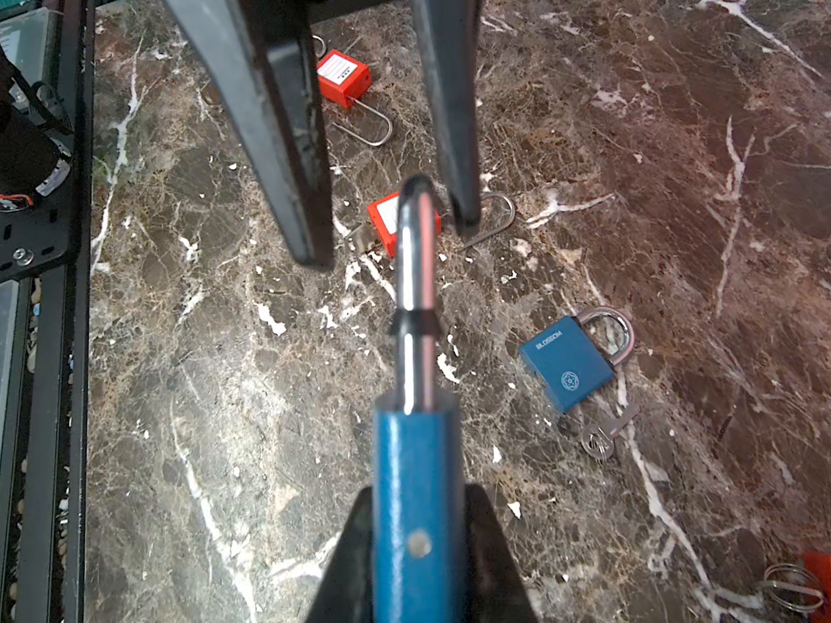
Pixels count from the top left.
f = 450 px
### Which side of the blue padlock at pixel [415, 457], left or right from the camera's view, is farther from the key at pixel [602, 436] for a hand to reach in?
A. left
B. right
A. left

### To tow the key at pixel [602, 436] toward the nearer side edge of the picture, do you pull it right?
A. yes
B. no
A. yes

